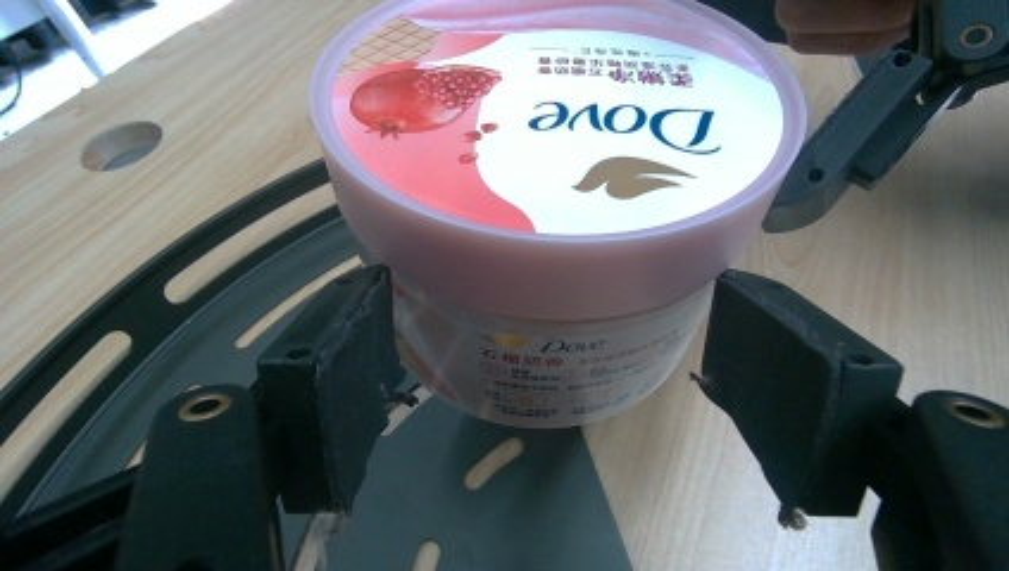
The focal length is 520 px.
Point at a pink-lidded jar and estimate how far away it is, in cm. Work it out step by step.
Location: (562, 136)
Edge pixels: (346, 214), (762, 214)
Size in pixels = 762 − 346 = 416 px
Real size ≈ 6.7 cm
Distance = focal length × real size ÷ size in pixels = 520 × 6.7 ÷ 416 = 8.4 cm
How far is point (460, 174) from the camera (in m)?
0.077
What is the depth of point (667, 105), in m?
0.085
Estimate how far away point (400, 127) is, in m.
0.083
